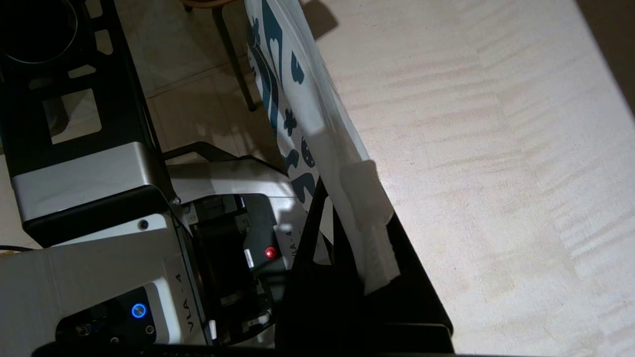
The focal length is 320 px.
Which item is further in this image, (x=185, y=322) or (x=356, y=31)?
(x=185, y=322)

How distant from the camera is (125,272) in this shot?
0.249 m

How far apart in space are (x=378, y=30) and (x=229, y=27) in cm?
99.4

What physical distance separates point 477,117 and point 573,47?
86 millimetres

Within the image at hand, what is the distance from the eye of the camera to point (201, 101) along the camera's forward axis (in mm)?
1028

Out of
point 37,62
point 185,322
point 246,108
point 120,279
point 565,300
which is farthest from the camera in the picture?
point 246,108

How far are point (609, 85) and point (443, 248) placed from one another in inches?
6.39

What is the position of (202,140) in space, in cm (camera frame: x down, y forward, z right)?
(-12.2, 101.2, -36.9)

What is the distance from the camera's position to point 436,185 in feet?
0.695

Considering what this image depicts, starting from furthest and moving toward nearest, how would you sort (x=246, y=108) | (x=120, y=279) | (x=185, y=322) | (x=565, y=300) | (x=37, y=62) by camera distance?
(x=246, y=108) > (x=37, y=62) > (x=185, y=322) > (x=120, y=279) > (x=565, y=300)

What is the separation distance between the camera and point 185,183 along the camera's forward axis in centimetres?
73.7

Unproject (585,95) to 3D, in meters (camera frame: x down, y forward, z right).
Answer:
(-0.057, 0.217, 0.183)

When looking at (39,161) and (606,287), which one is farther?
(39,161)

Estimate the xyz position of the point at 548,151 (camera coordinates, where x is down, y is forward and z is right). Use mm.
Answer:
(-18, 213, 155)

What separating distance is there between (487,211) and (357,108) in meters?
0.110

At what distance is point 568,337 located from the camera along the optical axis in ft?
0.655

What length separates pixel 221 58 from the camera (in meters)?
1.044

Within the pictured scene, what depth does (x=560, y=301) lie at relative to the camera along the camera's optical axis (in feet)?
0.663

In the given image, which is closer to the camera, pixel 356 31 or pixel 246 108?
pixel 356 31

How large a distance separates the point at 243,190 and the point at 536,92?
0.611m

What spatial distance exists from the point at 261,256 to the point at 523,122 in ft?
1.980

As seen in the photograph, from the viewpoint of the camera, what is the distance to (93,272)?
0.695 ft

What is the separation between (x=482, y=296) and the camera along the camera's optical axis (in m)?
0.203
